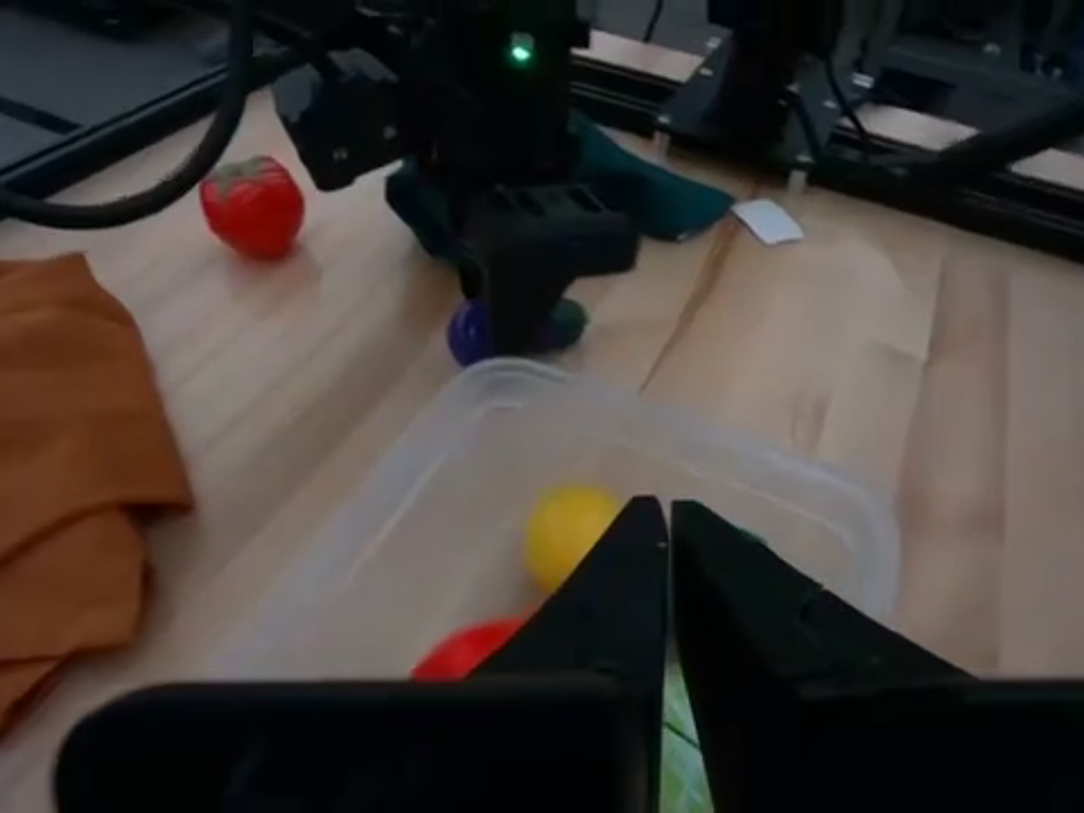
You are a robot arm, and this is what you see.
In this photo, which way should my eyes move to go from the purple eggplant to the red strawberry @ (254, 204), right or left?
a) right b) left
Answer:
b
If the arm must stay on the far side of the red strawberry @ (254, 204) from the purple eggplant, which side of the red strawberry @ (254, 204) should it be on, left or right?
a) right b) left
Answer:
b
